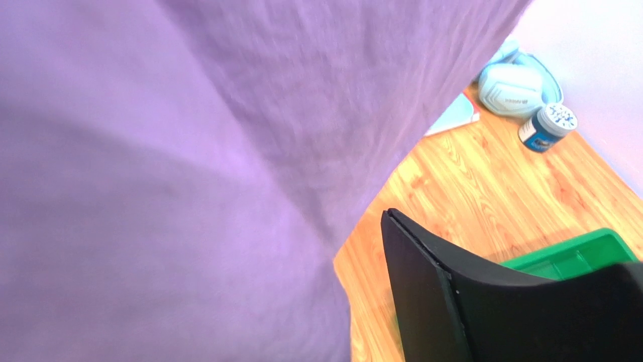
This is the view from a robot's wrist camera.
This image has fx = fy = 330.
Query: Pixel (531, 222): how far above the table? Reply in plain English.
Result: Its height is 0.0 cm.
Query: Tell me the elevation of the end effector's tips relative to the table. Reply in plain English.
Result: I'd estimate 28.2 cm.
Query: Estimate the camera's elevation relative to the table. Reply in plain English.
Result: It's 41.7 cm up.
